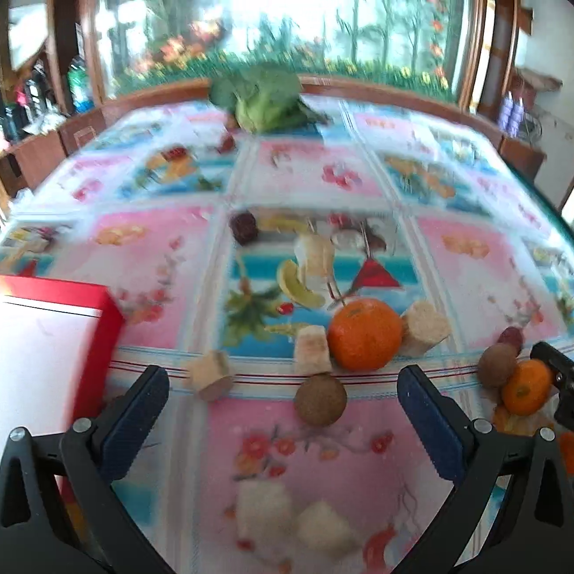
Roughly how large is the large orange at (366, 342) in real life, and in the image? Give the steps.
Real size ~ 3.3 cm
Edge pixels: (366, 297), (366, 371)
Size in the image = 371 - 297 = 74 px
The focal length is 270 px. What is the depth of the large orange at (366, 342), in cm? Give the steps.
Depth = focal length * real size / size in the image = 270 * 3.3 / 74 = 12.0 cm
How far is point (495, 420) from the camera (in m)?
0.105
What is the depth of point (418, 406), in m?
0.085
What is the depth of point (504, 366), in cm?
10.7
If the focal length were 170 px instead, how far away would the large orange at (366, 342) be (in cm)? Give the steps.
Depth = focal length * real size / size in the image = 170 * 3.3 / 74 = 7.6 cm
